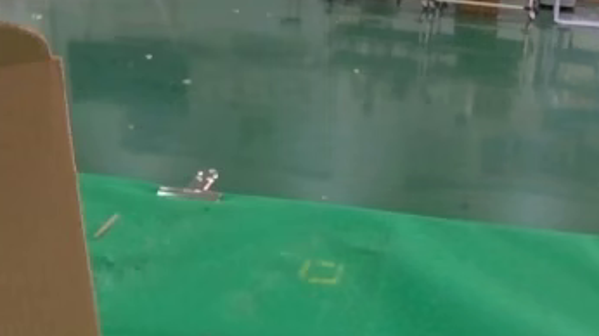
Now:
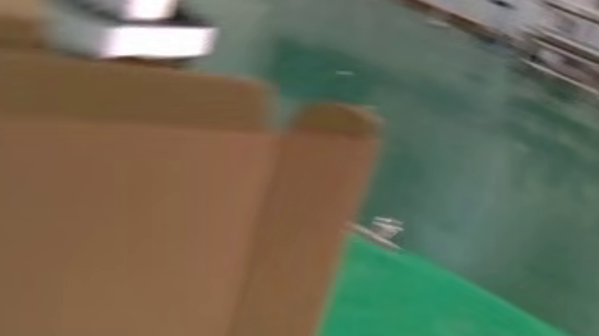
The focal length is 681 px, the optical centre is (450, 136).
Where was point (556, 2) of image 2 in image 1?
out of view
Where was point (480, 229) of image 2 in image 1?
[341, 162]
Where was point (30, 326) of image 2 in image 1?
out of view
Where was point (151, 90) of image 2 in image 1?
out of view
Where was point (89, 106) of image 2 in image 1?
out of view
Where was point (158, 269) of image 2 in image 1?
out of view
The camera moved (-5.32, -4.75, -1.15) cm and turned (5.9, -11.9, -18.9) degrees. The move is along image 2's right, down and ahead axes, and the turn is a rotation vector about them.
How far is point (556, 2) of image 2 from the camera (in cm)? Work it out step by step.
Same point in image 1: out of view, so can't triangulate
Depth ~ 514.1 cm
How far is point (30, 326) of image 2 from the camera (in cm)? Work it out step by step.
Same point in image 1: out of view, so can't triangulate
Depth ~ 31.2 cm
